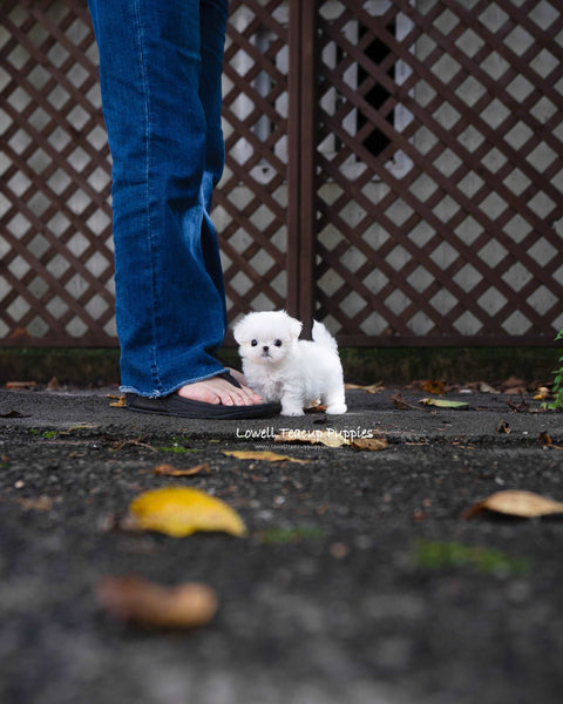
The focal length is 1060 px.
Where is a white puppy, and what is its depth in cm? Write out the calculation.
Pixel: (290, 363)
Edges: (237, 323), (345, 406)
Size in pixels = √((345 - 237)² + (406 - 323)²) = 136 px
True size ≈ 20.1 cm
Distance from the camera = focal length × true size / size in pixels = 1060 × 20.1 / 136 = 156.7 cm
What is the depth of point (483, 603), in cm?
77.9
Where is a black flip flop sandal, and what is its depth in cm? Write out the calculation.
Pixel: (198, 406)
Edges: (126, 403), (279, 410)
Size in pixels = √((279 - 126)² + (410 - 403)²) = 153 px
True size ≈ 20.6 cm
Distance from the camera = focal length × true size / size in pixels = 1060 × 20.6 / 153 = 142.7 cm
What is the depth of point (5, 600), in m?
0.785
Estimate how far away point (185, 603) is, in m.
0.765
